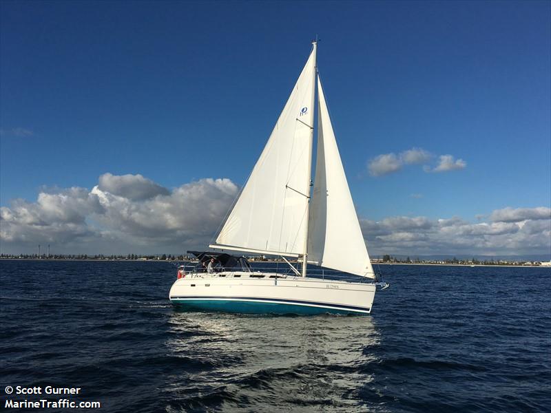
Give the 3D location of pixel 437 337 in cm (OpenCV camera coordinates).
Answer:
(836, 679, 1862)

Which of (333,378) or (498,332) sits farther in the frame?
(498,332)

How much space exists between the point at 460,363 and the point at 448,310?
50.5ft

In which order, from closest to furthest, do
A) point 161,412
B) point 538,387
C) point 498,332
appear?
1. point 161,412
2. point 538,387
3. point 498,332

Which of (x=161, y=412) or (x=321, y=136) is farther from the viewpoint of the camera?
(x=321, y=136)

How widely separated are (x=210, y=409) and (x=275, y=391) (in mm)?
2117

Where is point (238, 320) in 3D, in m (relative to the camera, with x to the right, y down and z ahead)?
(-2.09, 6.46, 20.41)

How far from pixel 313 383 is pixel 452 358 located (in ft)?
23.0

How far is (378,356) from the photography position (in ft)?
47.9

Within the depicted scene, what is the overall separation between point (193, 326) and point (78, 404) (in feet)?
32.9

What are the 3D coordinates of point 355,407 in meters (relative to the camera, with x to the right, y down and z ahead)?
(2.20, 5.50, 9.86)

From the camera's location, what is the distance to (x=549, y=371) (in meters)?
13.4

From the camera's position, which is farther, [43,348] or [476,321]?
[476,321]

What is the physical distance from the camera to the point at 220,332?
17969 millimetres

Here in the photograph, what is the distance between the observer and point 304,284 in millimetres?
20641

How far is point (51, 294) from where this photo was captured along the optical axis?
32.0 meters

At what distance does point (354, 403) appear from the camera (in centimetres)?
1012

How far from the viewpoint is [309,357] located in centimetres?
1395

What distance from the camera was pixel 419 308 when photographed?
28.6 m

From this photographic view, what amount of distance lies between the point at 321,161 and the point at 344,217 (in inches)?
160

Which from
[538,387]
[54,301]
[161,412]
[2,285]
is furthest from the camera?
[2,285]

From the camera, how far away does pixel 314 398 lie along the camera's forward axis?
10148mm

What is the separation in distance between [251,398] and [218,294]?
481 inches
